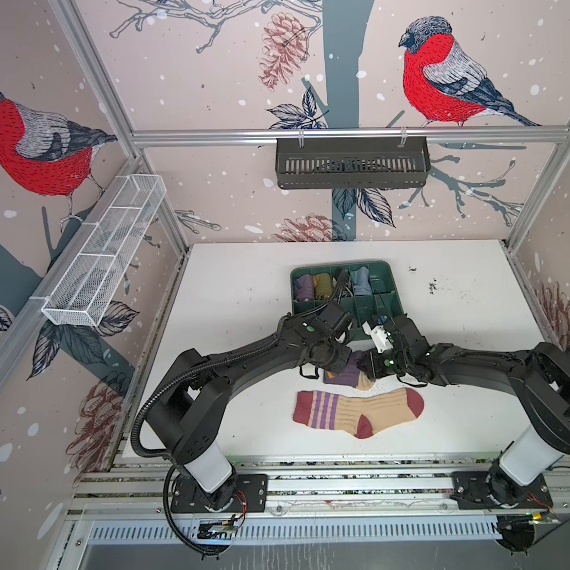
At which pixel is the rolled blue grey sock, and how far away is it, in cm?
(362, 286), 102.1 cm
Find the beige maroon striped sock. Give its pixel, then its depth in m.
(362, 416), 0.841 m
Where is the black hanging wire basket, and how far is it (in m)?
(340, 166), 1.074 m
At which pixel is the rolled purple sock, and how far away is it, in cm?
(306, 286), 102.3 cm
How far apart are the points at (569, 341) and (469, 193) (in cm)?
52.5
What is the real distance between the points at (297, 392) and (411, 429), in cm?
29.4
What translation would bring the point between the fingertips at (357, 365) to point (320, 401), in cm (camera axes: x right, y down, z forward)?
-9.6, 8.1, -3.4
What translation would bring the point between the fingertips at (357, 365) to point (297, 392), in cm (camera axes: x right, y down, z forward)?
-15.5, 6.3, -2.0
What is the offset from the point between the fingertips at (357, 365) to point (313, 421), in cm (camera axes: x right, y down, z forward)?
-11.2, 11.8, -6.4
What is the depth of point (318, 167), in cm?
106.5
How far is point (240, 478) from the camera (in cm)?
75.6
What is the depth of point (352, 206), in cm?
115.8
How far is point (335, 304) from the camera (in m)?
0.70
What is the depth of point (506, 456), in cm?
63.2
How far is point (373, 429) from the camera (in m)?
0.82
